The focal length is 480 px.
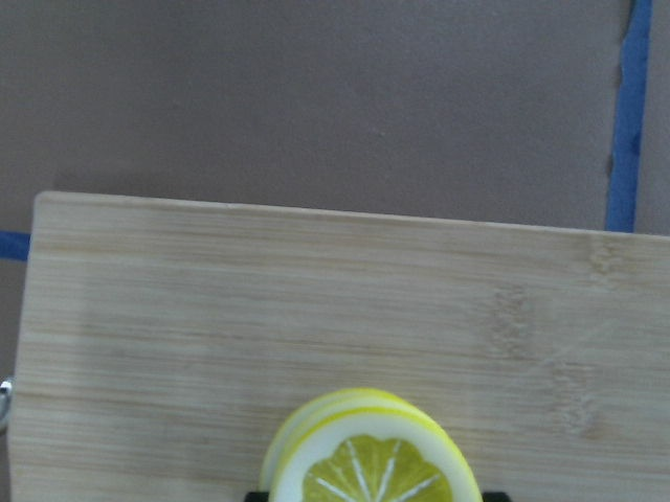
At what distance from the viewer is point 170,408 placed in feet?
0.501

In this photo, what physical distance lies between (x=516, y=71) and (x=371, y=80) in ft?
0.175

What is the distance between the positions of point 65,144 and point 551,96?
17.9 cm

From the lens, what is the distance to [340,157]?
0.578ft

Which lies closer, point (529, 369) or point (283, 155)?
point (529, 369)

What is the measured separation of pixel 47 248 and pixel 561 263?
6.50 inches

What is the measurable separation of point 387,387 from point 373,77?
110 millimetres

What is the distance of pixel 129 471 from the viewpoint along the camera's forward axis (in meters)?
0.152

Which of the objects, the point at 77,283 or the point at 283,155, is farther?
the point at 283,155

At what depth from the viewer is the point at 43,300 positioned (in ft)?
0.510

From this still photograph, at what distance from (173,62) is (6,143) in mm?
69

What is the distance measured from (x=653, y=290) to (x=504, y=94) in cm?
8.3

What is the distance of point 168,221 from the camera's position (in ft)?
0.514

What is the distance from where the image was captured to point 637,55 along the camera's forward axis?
176 mm

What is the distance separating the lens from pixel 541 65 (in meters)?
0.177

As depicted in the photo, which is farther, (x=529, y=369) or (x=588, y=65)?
(x=588, y=65)

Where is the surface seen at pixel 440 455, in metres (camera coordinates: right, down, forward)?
(0.027, 0.053, 0.124)

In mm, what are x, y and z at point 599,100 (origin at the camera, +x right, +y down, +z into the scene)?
(96, -54, 176)

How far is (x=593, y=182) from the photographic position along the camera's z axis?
0.569 feet

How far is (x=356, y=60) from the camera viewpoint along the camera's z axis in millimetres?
179

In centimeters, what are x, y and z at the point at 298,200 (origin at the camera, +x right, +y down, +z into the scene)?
(-1.4, -1.8, 17.5)
